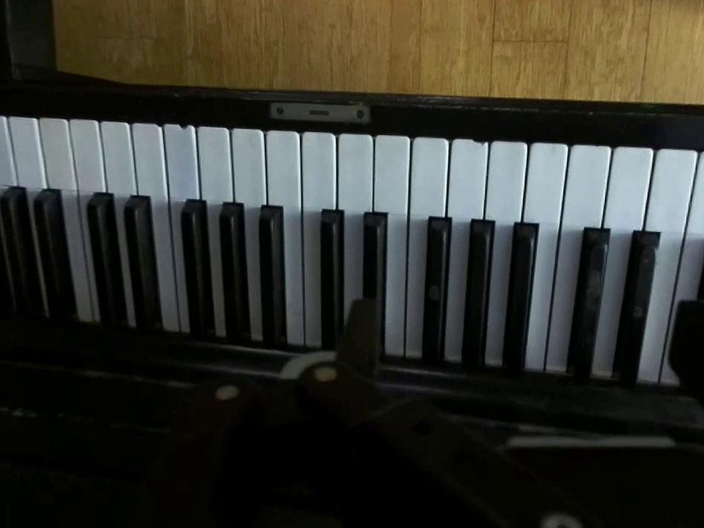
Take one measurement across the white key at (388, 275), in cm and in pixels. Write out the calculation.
Physical span ≈ 14.4 cm
Edges: (387, 354), (392, 135)
Span in the image = √((392 - 387)² + (354 - 135)²) = 219 px
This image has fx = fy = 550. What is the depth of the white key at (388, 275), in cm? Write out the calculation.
Distance from the camera = focal length · physical span / span in the image = 550 · 14.4 / 219 = 36.2 cm
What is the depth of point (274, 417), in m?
0.11
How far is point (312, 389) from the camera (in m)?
0.11
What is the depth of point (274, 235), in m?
0.36
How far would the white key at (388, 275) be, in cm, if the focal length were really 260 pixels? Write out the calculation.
Distance from the camera = focal length · physical span / span in the image = 260 · 14.4 / 219 = 17.1 cm
